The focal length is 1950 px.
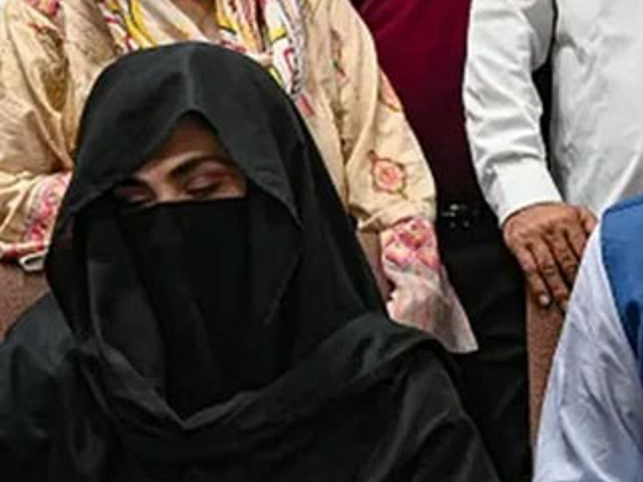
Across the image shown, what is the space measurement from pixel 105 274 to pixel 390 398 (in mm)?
366

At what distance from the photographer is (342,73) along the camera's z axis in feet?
9.51

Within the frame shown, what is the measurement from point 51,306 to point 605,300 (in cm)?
74

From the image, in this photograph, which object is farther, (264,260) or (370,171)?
(370,171)

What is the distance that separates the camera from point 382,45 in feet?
9.81

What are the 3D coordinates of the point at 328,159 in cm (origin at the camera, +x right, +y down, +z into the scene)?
(1, -12, 282)

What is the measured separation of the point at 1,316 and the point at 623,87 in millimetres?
926

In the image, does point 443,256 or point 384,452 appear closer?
point 384,452

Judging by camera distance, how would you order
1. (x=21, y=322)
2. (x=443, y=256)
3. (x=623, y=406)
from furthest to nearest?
(x=443, y=256) → (x=21, y=322) → (x=623, y=406)

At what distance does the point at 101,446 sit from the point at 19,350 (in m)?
0.17

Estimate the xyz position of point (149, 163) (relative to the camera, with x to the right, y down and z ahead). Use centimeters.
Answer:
(-20, -9, 232)

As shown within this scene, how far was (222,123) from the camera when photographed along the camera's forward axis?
7.57 ft

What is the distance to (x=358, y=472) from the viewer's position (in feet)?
7.54

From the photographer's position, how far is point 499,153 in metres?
2.82

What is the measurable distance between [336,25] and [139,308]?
75 cm

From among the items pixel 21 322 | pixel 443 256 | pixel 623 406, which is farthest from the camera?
pixel 443 256

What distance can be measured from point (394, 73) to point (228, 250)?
775mm

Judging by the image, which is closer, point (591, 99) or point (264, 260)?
point (264, 260)

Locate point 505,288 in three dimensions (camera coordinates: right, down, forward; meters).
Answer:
(0.27, 0.07, 2.84)

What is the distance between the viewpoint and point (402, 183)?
282cm

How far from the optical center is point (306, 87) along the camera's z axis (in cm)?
288

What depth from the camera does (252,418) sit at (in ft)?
7.46

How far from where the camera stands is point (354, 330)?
7.63 ft
